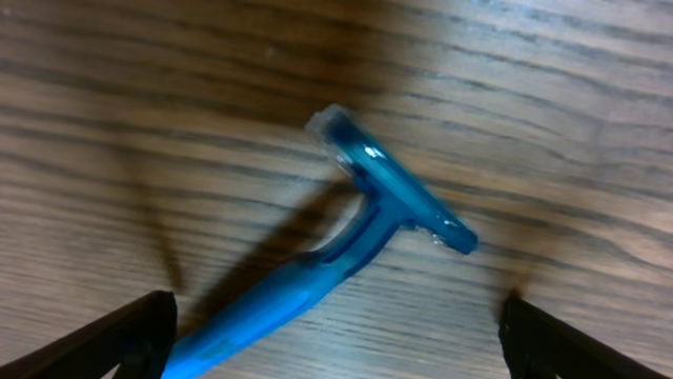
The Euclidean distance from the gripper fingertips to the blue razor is four centimetres.
